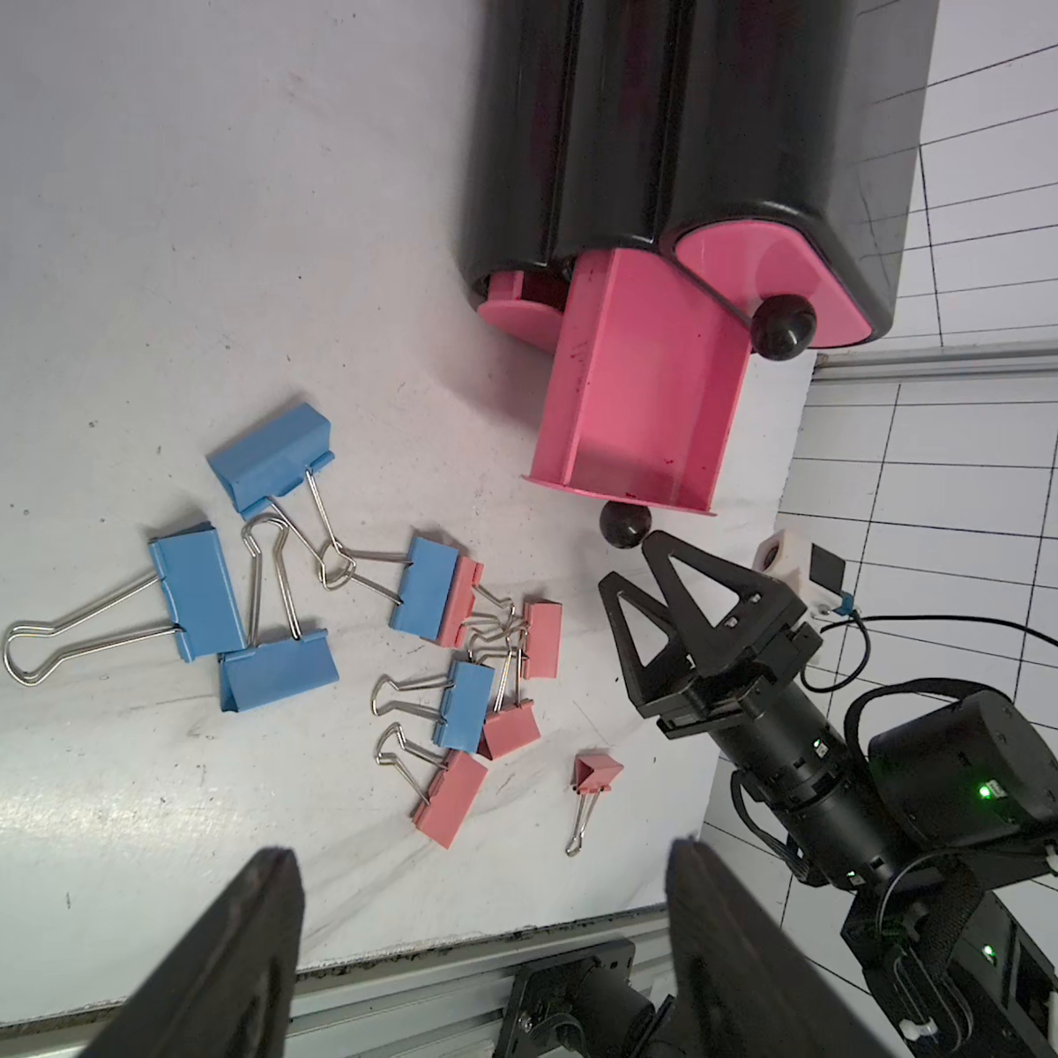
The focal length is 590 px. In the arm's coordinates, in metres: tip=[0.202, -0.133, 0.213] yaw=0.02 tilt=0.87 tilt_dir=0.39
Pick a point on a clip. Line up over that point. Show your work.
Clip: pixel (270, 674)
Where the gripper would land: (80, 603)
Offset right in the picture ≈ 0.068 m
Offset up in the picture ≈ -0.044 m
Picture right, in the arm's axes = (cos(yaw), sin(yaw)) = (cos(0.02), sin(0.02)) = (1.000, 0.020)
Picture up, in the arm's axes = (-sin(yaw), cos(yaw)) = (-0.020, 1.000)
Move = offset right × picture right + offset up × picture up = 0.068 × (1.000, 0.020) + (-0.044) × (-0.020, 1.000) = (0.069, -0.043) m
New position = tip + move = (0.202, -0.133) + (0.069, -0.043) = (0.271, -0.176) m
Length of the move = √(0.069² + (-0.043)²) = 0.081 m
Lined up before moving (within 0.02 m)? 0.081 ≥ 0.02, so no
